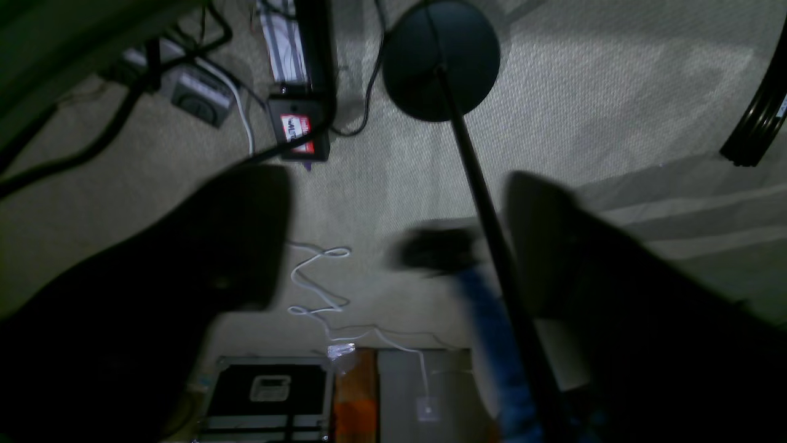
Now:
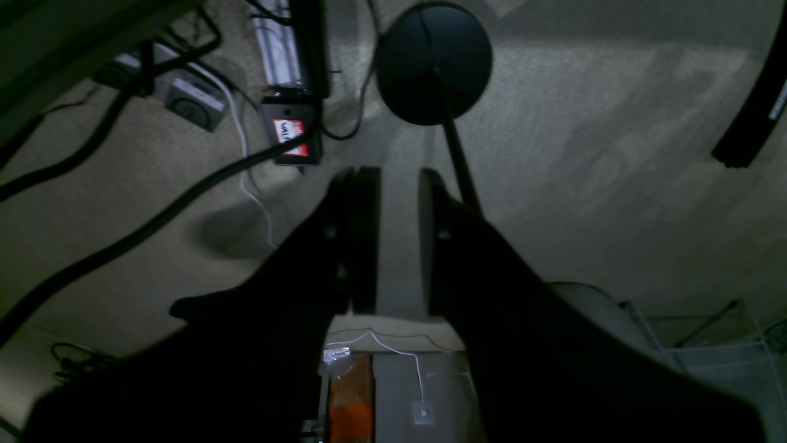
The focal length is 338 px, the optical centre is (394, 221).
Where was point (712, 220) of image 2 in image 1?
[720, 219]
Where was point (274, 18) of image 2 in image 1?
[280, 14]
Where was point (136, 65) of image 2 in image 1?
[143, 62]
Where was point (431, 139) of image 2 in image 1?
[437, 136]
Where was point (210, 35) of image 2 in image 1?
[217, 32]
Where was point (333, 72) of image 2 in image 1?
[339, 69]
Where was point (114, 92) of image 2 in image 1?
[124, 89]
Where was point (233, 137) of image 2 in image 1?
[239, 133]
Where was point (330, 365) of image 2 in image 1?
[335, 361]
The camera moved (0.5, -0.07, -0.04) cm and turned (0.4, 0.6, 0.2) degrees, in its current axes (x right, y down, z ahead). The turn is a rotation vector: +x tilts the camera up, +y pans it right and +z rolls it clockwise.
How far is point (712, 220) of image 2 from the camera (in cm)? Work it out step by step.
In image 1: (720, 219)
Lens distortion: small
Without the rotation = (720, 219) rotated by (-0.4, -0.6, -0.2) degrees = (713, 220)
Parallax in x = 713 - 712 = 1 px, too small to triangulate
Depth ~ 100.7 cm
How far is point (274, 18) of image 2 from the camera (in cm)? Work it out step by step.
In image 1: (280, 14)
Lens distortion: small
Without the rotation = (280, 14) rotated by (-0.4, -0.6, -0.2) degrees = (276, 17)
Parallax in x = 276 - 274 = 2 px, too small to triangulate
Depth ~ 55.9 cm
